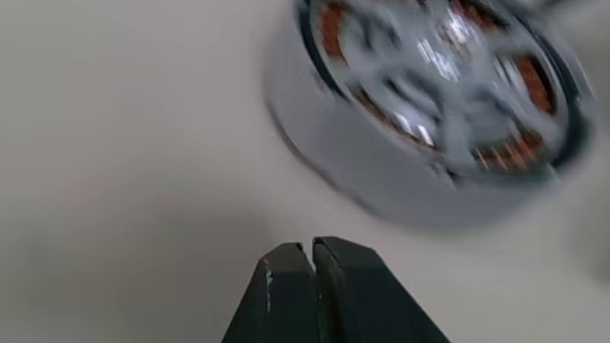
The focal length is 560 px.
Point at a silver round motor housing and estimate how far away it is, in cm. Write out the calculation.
Location: (433, 100)
Edges: (292, 5), (554, 180)
Size in the image = √((554 - 292)² + (180 - 5)²) = 315 px
Actual size ≈ 8.2 cm
Depth = focal length × actual size / size in the image = 560 × 8.2 / 315 = 14.6 cm
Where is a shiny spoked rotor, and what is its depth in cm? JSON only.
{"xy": [438, 65], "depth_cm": 15.4}
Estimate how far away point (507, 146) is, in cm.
14.6
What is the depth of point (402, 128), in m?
0.137
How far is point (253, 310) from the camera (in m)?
0.076
